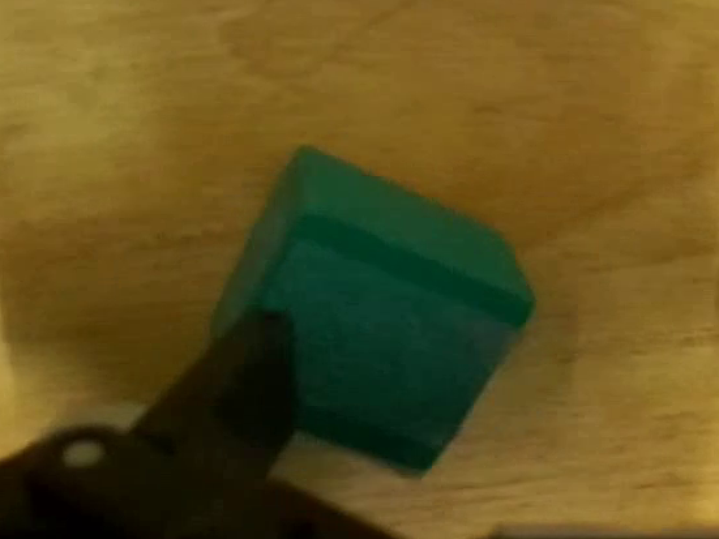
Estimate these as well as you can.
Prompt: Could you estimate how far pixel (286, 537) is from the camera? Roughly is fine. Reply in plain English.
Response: It's about 87 millimeters away.

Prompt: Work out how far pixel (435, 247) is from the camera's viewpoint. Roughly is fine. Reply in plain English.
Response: Around 148 millimeters.

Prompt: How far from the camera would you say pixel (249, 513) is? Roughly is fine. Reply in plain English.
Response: Depth: 91 millimeters.

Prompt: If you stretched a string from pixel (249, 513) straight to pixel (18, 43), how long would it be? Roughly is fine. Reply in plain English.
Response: About 92 millimeters.

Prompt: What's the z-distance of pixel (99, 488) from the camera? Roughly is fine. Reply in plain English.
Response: The camera is 106 millimeters from pixel (99, 488).

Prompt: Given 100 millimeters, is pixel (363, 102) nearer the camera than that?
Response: nope

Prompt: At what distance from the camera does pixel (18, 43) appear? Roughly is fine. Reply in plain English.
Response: 148 millimeters, roughly.

